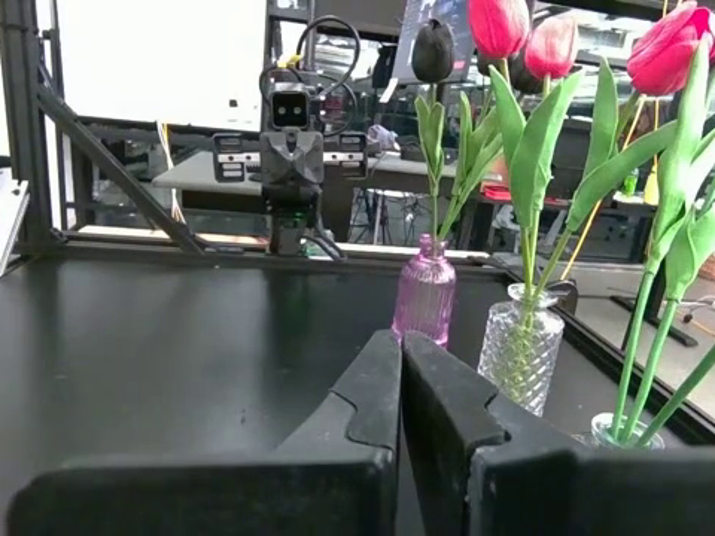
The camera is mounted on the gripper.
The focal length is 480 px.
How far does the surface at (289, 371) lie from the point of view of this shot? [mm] 463 millimetres
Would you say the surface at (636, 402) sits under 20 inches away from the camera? Yep
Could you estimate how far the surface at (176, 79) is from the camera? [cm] 303.9 centimetres
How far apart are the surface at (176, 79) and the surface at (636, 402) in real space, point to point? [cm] 331.1 centimetres
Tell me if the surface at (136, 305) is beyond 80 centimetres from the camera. Nope
